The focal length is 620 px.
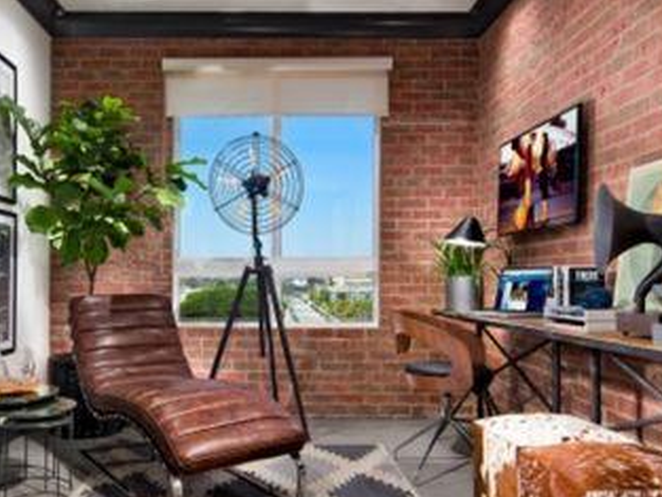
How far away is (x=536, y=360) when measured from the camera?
3578 mm

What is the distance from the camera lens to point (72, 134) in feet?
11.0

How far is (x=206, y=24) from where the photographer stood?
413 cm

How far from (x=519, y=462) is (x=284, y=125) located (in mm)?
2979

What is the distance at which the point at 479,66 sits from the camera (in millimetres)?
4470

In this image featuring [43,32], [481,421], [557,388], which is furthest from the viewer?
[43,32]

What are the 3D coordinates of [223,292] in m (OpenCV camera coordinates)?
(-0.78, 0.32, 4.31)

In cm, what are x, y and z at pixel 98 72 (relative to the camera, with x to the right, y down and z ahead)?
(-162, -122, 413)

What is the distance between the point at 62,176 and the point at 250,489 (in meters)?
2.04

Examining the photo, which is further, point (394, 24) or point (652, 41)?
point (394, 24)

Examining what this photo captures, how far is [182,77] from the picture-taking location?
4.19 metres

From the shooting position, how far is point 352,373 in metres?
4.31

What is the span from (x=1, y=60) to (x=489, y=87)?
9.95 feet

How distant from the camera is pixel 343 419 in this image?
4177 mm

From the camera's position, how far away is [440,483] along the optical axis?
2938 millimetres

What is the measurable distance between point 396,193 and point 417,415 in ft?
5.02

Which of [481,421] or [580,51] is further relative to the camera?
[580,51]

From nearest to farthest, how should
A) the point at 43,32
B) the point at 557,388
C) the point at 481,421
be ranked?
the point at 481,421 < the point at 557,388 < the point at 43,32

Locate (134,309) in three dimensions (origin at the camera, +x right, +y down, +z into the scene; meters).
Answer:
(-1.07, 0.33, 3.21)

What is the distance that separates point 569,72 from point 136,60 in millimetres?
2696

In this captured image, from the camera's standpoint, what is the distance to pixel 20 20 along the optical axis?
11.6 feet

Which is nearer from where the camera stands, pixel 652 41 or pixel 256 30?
pixel 652 41

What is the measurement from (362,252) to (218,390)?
1967 mm
